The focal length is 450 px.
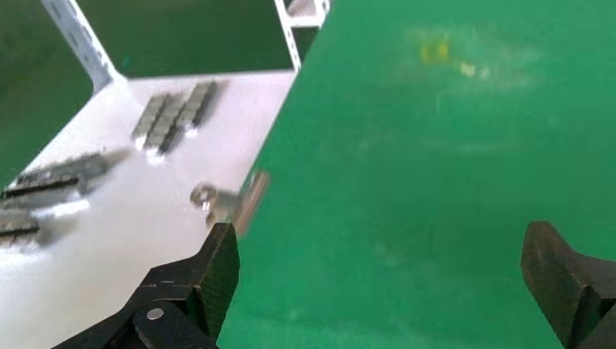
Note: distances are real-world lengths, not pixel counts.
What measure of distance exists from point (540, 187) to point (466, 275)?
0.101 meters

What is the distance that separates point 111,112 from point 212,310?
2.349 feet

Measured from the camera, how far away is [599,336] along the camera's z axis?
0.291 ft

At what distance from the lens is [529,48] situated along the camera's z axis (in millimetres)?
467

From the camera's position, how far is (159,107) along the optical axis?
28.30 inches

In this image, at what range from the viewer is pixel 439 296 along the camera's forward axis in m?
0.289

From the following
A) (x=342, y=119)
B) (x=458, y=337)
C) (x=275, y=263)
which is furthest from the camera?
(x=342, y=119)

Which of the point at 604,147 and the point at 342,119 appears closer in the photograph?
the point at 604,147

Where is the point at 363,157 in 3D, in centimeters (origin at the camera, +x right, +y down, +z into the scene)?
(5.0, -1.4, 40.3)

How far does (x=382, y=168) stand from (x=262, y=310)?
159mm

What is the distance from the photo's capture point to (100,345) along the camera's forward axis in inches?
3.94

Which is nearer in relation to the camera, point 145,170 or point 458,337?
point 458,337

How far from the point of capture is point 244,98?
707 mm

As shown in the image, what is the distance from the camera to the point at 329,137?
434 mm

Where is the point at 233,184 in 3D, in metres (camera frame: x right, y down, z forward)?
(-0.092, 0.014, 0.572)

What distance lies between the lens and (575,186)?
12.92 inches

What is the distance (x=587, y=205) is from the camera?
0.313 m

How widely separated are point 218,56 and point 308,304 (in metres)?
2.033

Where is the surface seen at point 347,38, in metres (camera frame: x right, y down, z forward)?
(0.050, -0.165, 0.559)

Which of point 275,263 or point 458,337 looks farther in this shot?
point 275,263

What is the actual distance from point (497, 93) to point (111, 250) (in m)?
0.461

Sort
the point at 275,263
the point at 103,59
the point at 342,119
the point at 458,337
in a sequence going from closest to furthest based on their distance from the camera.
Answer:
the point at 458,337, the point at 275,263, the point at 342,119, the point at 103,59

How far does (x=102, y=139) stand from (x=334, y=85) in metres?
0.407
